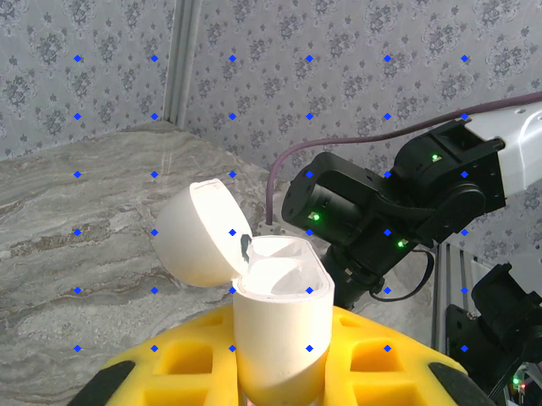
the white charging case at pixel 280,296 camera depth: 6.3 centimetres
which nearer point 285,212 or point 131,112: point 285,212
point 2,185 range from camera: 48.4 centimetres
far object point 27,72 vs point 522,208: point 522,208
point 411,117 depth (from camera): 66.2 centimetres
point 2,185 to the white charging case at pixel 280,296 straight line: 58.4 centimetres
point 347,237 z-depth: 29.3 centimetres
